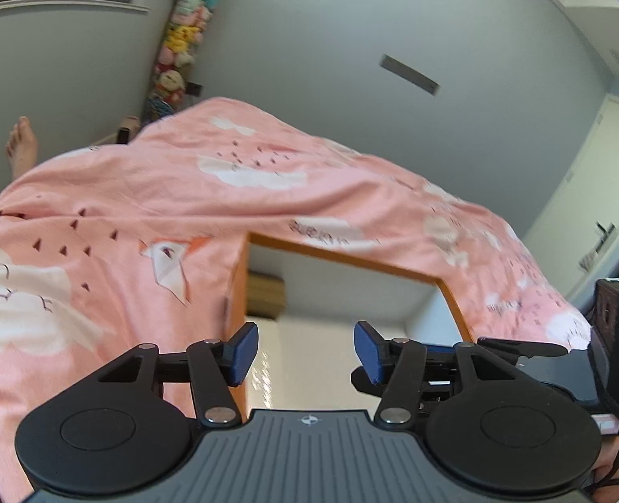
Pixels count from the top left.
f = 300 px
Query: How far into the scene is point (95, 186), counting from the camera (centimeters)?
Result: Its depth is about 36.0 centimeters.
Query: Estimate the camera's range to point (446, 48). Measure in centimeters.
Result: Approximately 152.7 centimeters.
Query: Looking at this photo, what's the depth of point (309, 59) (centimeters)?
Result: Point (309, 59) sits about 168.2 centimeters away.
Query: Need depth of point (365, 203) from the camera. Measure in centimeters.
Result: Point (365, 203) sits about 60.8 centimeters away.
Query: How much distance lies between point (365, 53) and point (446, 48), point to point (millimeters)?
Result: Just about 583 millimeters.
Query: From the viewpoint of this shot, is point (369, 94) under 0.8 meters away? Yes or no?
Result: No.
